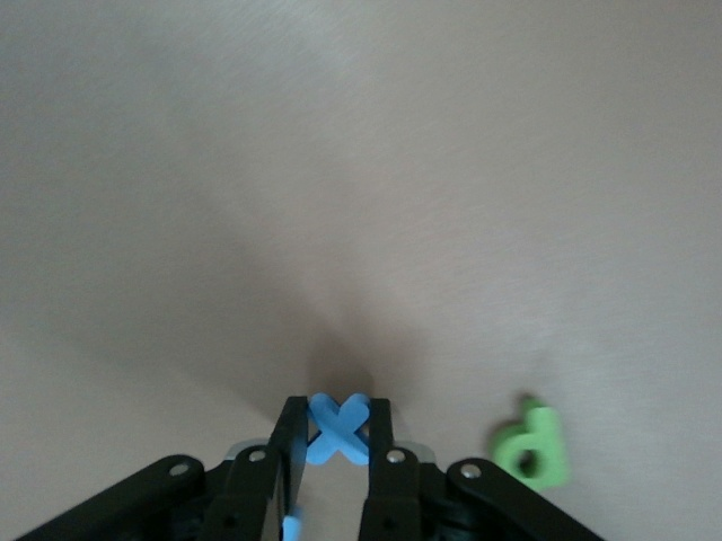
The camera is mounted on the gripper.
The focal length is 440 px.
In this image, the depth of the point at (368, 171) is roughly 15.5 cm.
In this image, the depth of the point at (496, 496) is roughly 10.0 cm.
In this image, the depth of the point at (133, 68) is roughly 15.1 cm.
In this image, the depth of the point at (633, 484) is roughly 17.0 cm.
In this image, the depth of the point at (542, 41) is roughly 14.8 cm.
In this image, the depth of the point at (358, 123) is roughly 15.3 cm.
